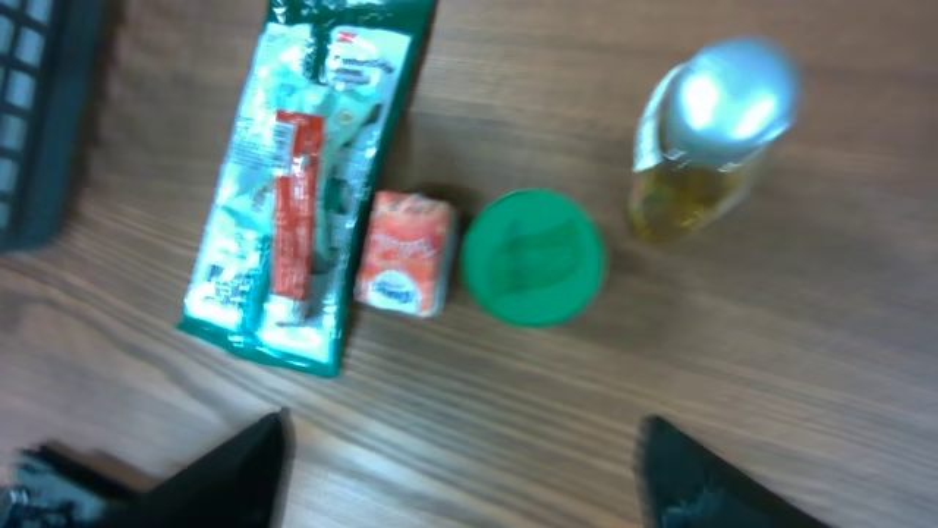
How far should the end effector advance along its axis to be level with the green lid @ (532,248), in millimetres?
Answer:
135 millimetres
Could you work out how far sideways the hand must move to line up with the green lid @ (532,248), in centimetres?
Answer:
right 3.1 centimetres
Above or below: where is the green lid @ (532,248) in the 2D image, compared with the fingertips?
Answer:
above
